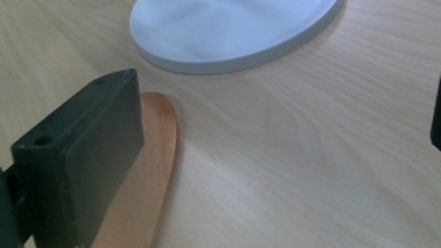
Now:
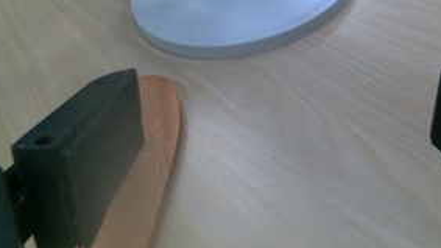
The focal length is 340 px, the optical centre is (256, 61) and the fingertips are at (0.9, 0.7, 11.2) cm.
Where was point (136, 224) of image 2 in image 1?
[135, 237]
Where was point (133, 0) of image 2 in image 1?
[131, 20]
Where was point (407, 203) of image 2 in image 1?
[395, 207]
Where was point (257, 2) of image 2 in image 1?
[250, 17]
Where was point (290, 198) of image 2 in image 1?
[283, 206]
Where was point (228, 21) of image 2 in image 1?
[222, 36]
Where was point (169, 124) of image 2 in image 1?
[166, 138]
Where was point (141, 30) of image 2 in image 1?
[138, 49]
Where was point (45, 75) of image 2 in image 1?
[48, 95]
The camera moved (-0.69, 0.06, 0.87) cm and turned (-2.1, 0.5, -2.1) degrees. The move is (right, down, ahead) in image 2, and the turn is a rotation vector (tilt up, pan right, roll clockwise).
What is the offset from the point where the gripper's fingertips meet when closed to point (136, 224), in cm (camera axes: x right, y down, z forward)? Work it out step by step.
Match in image 1: (135, 237)
Lens distortion: small
Corrected for the turn = (135, 237) rotated by (2.1, -0.5, 2.1) degrees = (128, 218)
Shift in x = 128 - 136 = -8 px, too small to triangulate
Depth ~ 16.5 cm
Right of the camera = (x - centre x) * depth / focal length = (136 - 256) * 16.5 / 340 = -5.8 cm
Down from the camera = (y - centre y) * depth / focal length = (224 - 61) * 16.5 / 340 = 7.9 cm
Offset = (right, down, depth) - fingertips = (-5.8, 7.9, 16.5) - (0.9, 0.7, 11.2) = (-6.7, 7.2, 5.3) cm
Between the fingers? no
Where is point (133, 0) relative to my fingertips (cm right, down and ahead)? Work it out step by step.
Match in image 1: (131, 20)
Lens distortion: small
Corrected for the turn = (131, 20) rotated by (2.1, -0.5, 2.1) degrees = (129, 2)
Shift in x = 129 - 133 = -4 px, too small to triangulate
Depth ~ 30.8 cm
Right of the camera = (x - centre x) * depth / focal length = (133 - 256) * 30.8 / 340 = -11.1 cm
Down from the camera = (y - centre y) * depth / focal length = (0 - 61) * 30.8 / 340 = -5.5 cm
Offset = (right, down, depth) - fingertips = (-11.1, -5.5, 30.8) - (0.9, 0.7, 11.2) = (-12.0, -6.2, 19.6) cm
Between the fingers? no
